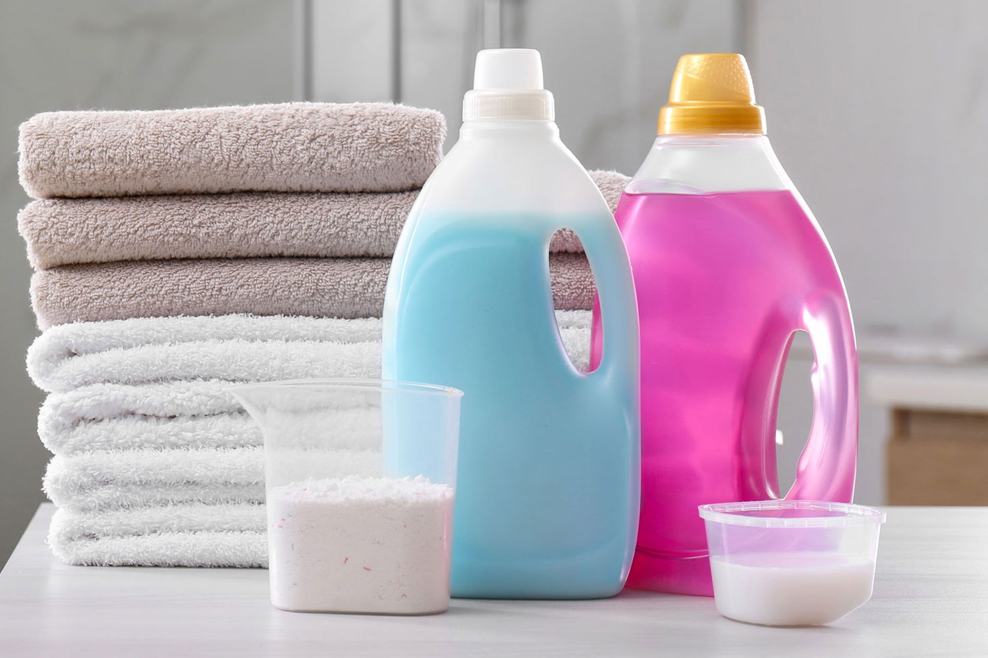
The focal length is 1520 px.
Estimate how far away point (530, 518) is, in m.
0.758
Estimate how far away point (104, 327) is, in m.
0.875
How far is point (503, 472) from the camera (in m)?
0.756
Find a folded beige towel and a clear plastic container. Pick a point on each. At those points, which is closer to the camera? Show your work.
Folded beige towel: at (230, 225), depth ≈ 88.4 cm
Clear plastic container: at (357, 492), depth ≈ 73.3 cm
Comparison: 73.3 < 88.4
Closer to the camera: clear plastic container
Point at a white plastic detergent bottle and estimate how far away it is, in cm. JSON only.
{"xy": [516, 350], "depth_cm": 75.3}
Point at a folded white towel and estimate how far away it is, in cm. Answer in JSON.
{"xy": [229, 351], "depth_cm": 87.1}
